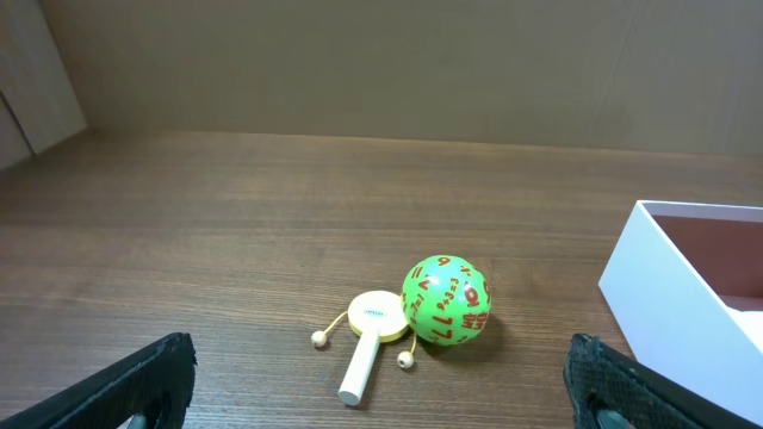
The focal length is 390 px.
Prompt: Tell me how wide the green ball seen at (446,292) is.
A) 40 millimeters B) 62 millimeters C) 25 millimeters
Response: B

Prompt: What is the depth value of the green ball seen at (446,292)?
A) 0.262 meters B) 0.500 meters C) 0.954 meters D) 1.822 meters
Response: A

